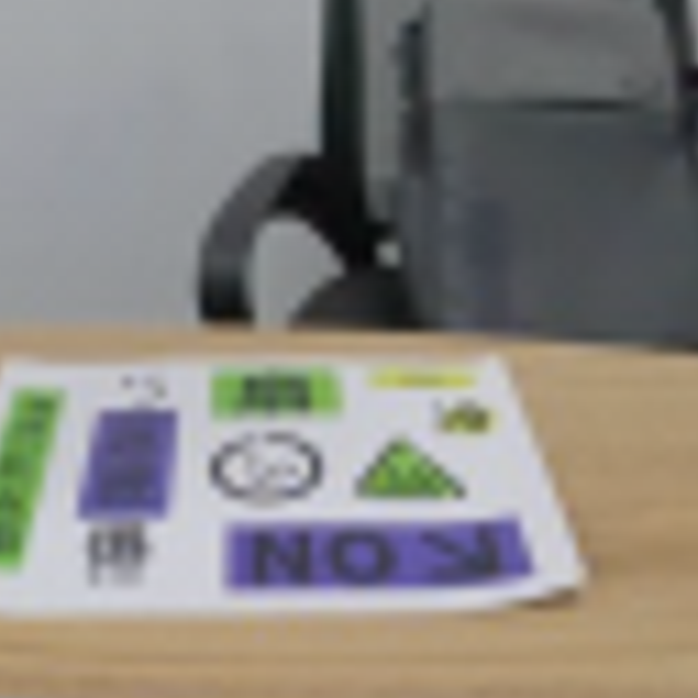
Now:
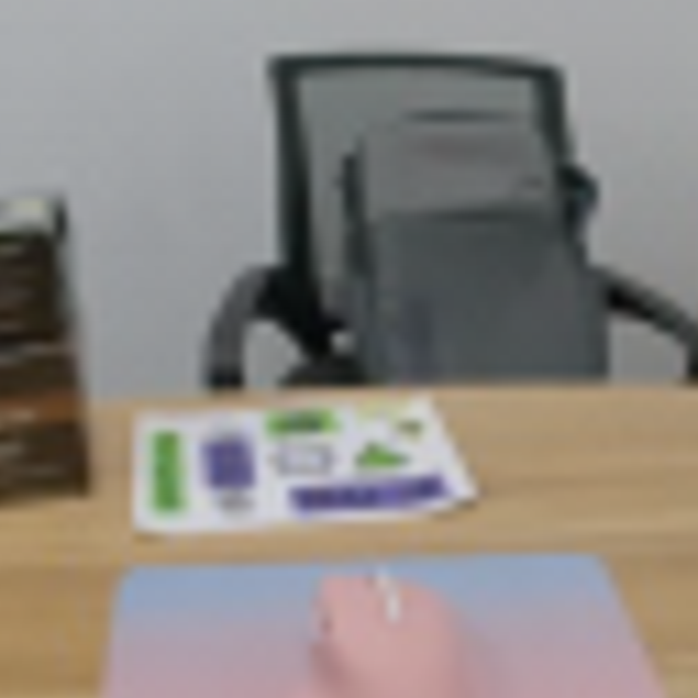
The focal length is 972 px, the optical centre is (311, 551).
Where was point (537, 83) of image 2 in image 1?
out of view
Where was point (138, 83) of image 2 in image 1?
out of view
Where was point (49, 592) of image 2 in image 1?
out of view
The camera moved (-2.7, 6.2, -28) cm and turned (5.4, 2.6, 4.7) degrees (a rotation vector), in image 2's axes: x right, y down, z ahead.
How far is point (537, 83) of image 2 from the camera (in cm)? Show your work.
Match in image 1: out of view, so can't triangulate
Estimated depth ~ 127.9 cm
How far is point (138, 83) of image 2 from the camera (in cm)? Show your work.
Match in image 1: out of view, so can't triangulate
Estimated depth ~ 152.6 cm
